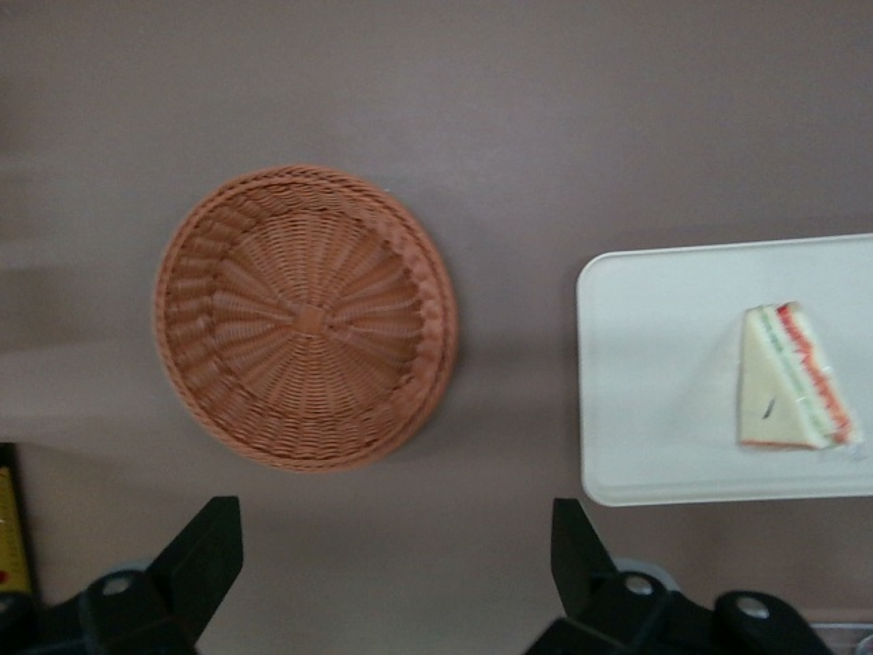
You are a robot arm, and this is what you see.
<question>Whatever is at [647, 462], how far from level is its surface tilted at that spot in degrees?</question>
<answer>0</answer>
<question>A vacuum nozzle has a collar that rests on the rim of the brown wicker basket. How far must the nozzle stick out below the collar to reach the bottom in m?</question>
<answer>0.044</answer>
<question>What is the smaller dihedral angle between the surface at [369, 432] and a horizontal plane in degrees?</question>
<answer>56</answer>
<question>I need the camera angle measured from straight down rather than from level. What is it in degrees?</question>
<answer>10</answer>
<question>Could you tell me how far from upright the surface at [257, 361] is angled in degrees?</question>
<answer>89</answer>
